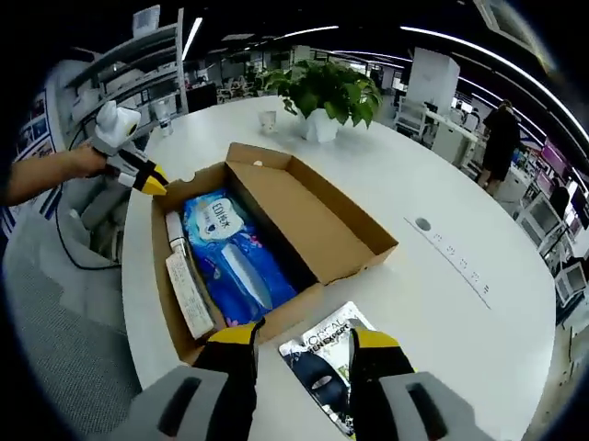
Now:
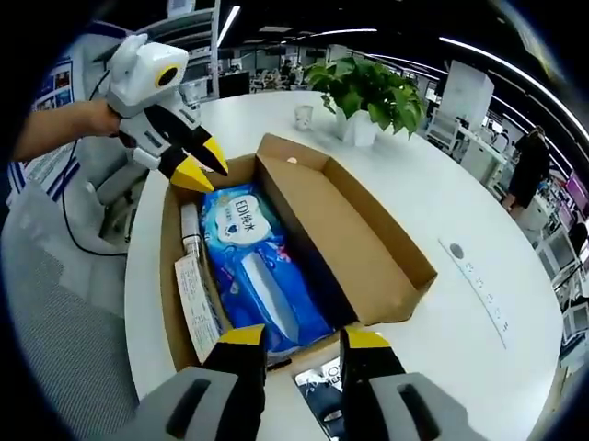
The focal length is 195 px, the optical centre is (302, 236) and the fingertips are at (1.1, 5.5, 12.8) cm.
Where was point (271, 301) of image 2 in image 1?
[248, 280]
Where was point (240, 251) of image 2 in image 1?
[219, 244]
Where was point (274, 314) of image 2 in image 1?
[251, 289]
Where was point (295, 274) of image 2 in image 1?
[266, 255]
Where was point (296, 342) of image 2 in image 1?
[270, 308]
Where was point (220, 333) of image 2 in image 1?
[208, 311]
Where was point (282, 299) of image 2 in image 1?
[256, 277]
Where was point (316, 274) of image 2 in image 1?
[283, 253]
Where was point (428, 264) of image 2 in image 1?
[389, 236]
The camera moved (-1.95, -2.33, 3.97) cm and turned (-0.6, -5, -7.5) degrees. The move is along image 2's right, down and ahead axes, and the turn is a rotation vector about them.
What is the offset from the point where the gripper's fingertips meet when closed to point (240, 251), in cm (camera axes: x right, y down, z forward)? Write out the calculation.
Same point in image 1: (219, 244)
Lens distortion: small
With the camera's turn undone = (219, 244) rotated by (0.6, 5, 7.5) degrees = (238, 232)
Disparity in y = 232 - 251 = -19 px
Pixels from centre = 232 - 236 = -4 px
Depth = (focal length * move down - pixels from centre * move ahead) / disparity = (195 * (-2.33) - (-4) * 3.97) / (-19) = (-454.35 - (-15.88)) / (-19) = -438.47 / (-19) = 23.1 cm
Right of the camera ~ -7.6 cm
Down from the camera ~ 1.8 cm
Offset = (right, down, depth) - fingertips = (-7.6, 1.8, 23.1) - (1.1, 5.5, 12.8) = (-8.7, -3.7, 10.3) cm
Is that point where the fingertips would close? no
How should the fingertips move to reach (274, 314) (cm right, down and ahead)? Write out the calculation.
Same point in image 1: (251, 289)
Lens distortion: too large to triangulate
Estimated depth ~ 17.0 cm
Right of the camera ~ -2.6 cm
Down from the camera ~ 7.3 cm
Offset = (right, down, depth) - fingertips = (-2.6, 7.3, 17.0) - (1.1, 5.5, 12.8) = (-3.7, 1.8, 4.2) cm
Is that point where the fingertips would close? no
